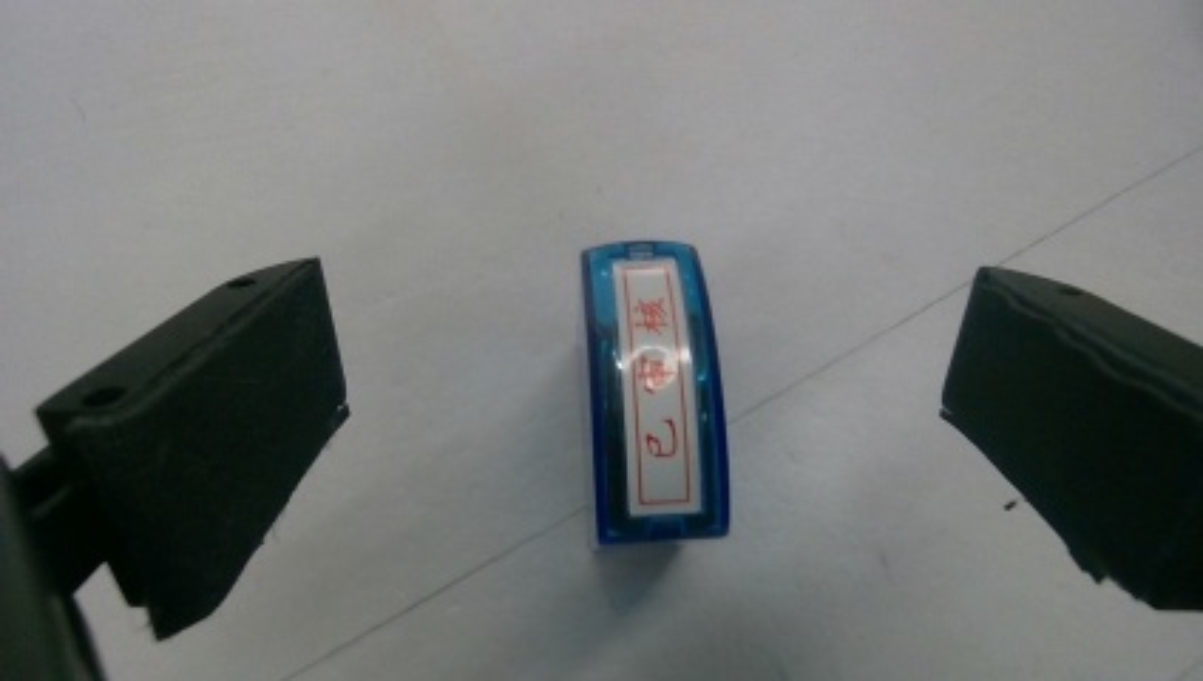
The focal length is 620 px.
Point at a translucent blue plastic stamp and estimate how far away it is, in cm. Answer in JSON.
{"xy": [656, 427], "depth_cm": 8.5}
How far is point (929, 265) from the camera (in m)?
0.155
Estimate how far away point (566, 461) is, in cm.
13.7
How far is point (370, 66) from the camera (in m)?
0.171
